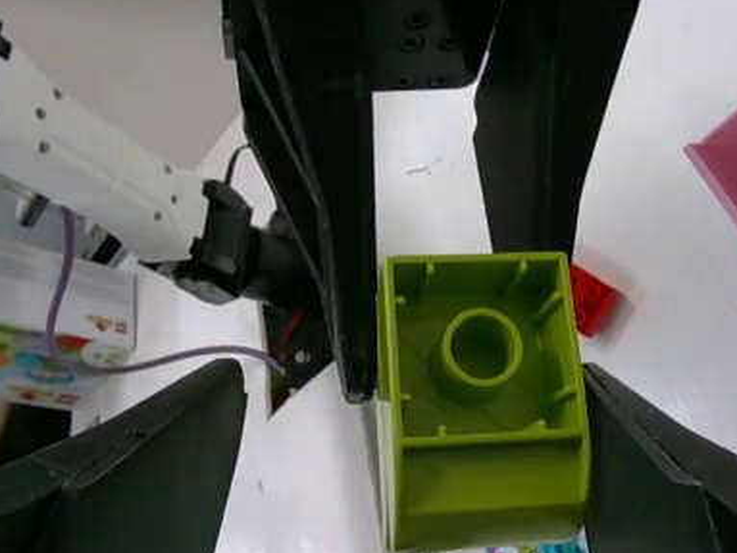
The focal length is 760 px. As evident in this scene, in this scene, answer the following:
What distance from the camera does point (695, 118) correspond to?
1.365 feet

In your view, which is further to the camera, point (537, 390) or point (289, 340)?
point (289, 340)

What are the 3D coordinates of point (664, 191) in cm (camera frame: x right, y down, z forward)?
(17.0, -4.9, 42.0)

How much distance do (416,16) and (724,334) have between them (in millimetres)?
275

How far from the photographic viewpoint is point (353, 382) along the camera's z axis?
15.3 cm

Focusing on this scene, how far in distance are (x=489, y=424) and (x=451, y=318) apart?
0.02 meters

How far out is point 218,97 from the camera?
0.89m

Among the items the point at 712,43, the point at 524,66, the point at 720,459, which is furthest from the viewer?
the point at 712,43

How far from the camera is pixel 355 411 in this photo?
58.8 centimetres

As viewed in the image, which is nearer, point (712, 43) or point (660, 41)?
point (712, 43)

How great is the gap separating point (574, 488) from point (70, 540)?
0.240ft

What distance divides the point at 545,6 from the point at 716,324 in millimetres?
286

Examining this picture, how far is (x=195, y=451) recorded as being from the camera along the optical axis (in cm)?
12.2

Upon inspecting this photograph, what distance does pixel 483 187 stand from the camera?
0.18m

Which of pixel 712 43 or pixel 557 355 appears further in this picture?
pixel 712 43

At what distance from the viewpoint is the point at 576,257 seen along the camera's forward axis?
459 millimetres

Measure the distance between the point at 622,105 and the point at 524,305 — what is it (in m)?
0.37

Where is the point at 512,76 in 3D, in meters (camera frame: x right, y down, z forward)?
(0.031, -0.042, 0.158)

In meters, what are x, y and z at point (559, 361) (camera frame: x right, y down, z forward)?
(0.032, 0.014, 0.124)

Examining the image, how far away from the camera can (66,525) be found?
0.08 metres

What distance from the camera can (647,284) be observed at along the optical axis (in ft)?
1.35

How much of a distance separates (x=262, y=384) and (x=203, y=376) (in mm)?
591

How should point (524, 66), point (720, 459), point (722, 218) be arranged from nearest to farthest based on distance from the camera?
point (720, 459) < point (524, 66) < point (722, 218)
